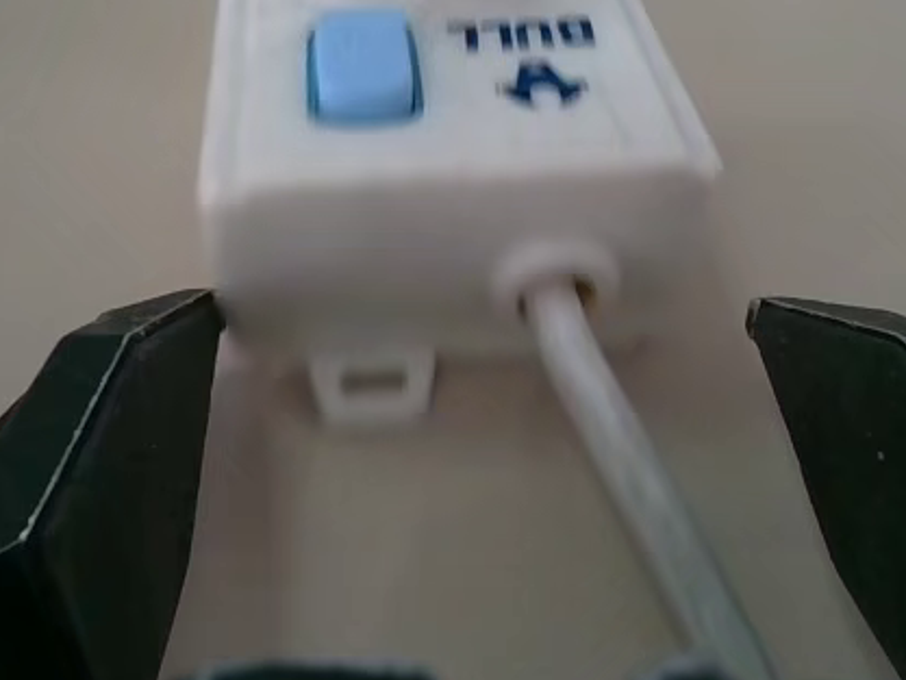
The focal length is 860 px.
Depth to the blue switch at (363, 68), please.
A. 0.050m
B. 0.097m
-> B. 0.097m
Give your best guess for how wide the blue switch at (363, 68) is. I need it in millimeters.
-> 12mm
